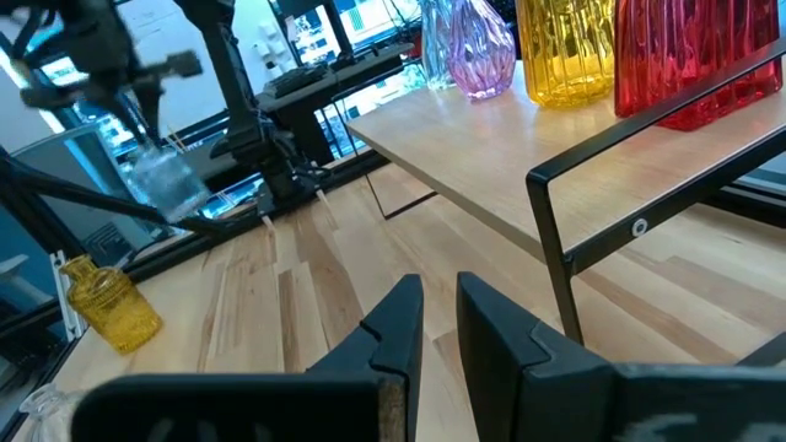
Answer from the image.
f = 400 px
Input: Assume the red vase @ column 683, row 37 stays where it is. Does the gripper need to move right to align with it?
(A) Yes (B) No
Output: (A) Yes
Input: To place the red vase @ column 683, row 37 at the ribbed purple vase @ column 482, row 57, which direction across the image would it travel, left or right?
(A) left (B) right
Output: (A) left
Input: so is the yellow bottle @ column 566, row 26 within 90 millimetres of the fingertips in a straight line or what?
(A) Yes (B) No
Output: (B) No
Input: From the camera's viewpoint, does the red vase @ column 683, row 37 sit closer or farther than the ribbed purple vase @ column 482, row 57?
(A) closer (B) farther
Output: (A) closer
